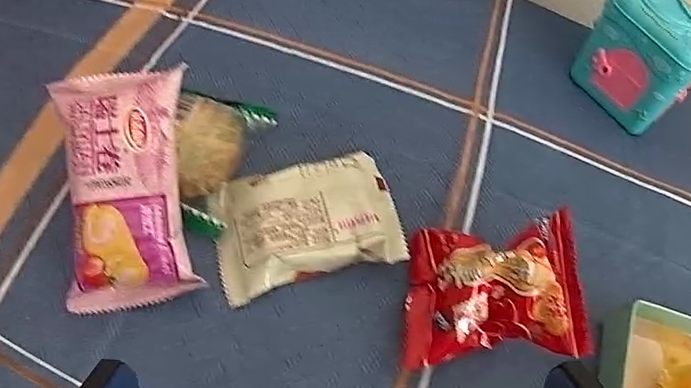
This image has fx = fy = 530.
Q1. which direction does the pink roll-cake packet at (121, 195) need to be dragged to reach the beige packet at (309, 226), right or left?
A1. right

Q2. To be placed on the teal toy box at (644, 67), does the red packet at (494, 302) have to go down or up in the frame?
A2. up

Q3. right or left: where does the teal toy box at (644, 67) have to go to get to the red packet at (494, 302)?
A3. left

